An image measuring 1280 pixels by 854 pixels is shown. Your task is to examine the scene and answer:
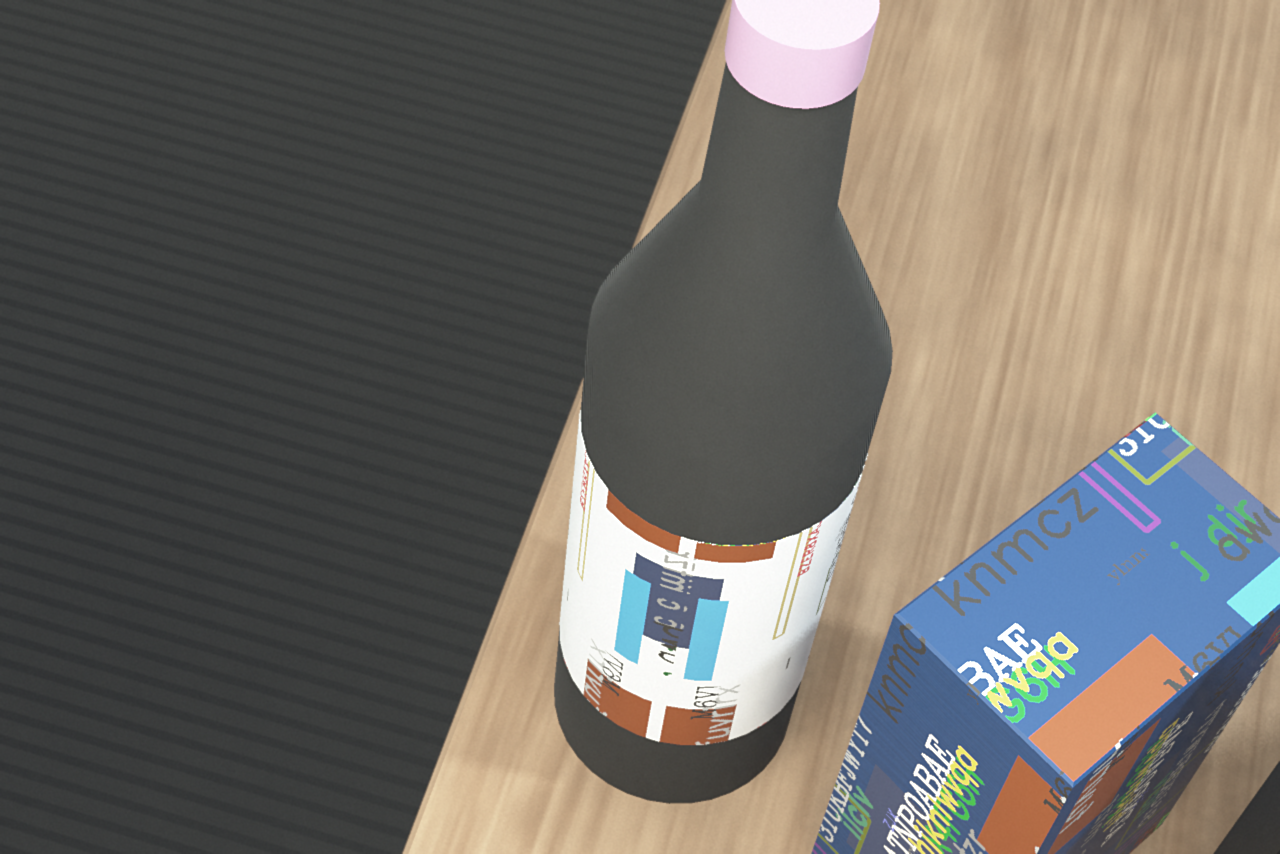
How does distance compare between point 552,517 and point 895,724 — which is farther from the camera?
point 552,517

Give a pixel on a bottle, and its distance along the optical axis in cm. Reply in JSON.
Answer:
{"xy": [724, 428], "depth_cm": 50.7}

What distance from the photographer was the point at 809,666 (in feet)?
2.281

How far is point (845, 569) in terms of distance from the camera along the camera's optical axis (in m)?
0.718

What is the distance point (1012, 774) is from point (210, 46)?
1456 millimetres

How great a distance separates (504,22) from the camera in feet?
6.188

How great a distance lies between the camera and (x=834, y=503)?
54.6 centimetres

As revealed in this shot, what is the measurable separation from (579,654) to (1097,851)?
15.8 cm

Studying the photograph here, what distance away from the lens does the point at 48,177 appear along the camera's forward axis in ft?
5.721

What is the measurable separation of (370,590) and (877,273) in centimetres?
82.1

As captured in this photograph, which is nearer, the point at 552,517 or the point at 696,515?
the point at 696,515

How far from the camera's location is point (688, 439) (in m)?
0.511

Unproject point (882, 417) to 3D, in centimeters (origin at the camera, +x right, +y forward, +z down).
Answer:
(8.5, 75.5, -0.3)

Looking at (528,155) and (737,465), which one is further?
(528,155)

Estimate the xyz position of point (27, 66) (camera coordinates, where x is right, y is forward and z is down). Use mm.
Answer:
(-516, 1812, -304)

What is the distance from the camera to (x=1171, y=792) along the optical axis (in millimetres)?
634

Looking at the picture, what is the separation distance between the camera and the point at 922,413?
2.486 feet

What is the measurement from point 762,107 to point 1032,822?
0.194m
